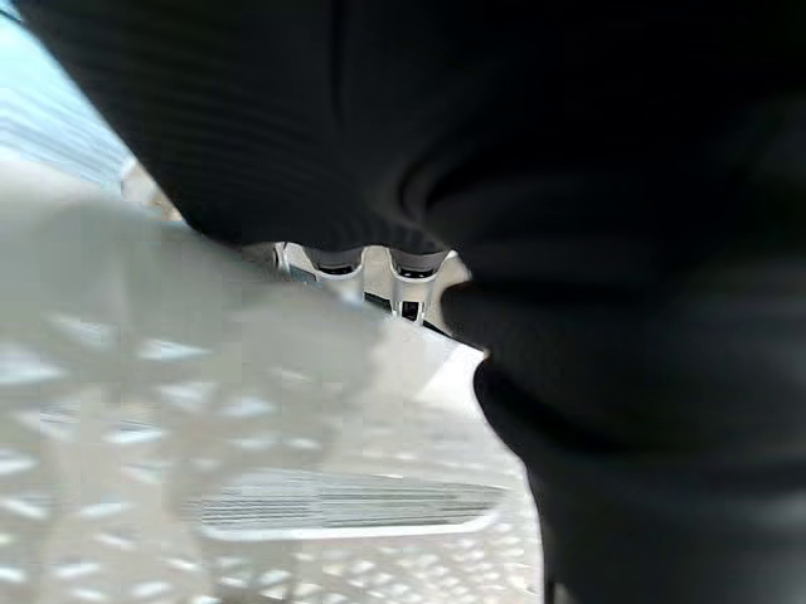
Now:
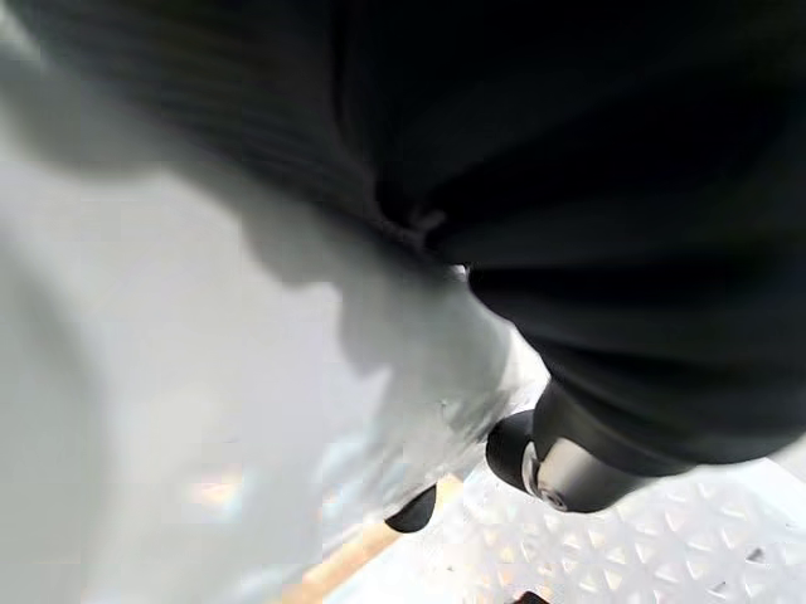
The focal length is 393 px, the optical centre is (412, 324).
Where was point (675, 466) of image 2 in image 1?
on the gripper
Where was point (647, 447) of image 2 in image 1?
on the gripper
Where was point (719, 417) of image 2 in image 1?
on the gripper
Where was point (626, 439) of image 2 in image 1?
on the gripper
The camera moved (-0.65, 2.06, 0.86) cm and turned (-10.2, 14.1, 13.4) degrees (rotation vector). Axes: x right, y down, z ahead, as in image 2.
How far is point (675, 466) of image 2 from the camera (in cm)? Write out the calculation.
In image 1: it moves with the camera, so can't triangulate
Depth ≈ 8.0 cm
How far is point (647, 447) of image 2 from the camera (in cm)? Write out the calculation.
In image 1: it moves with the camera, so can't triangulate
Depth ≈ 7.8 cm
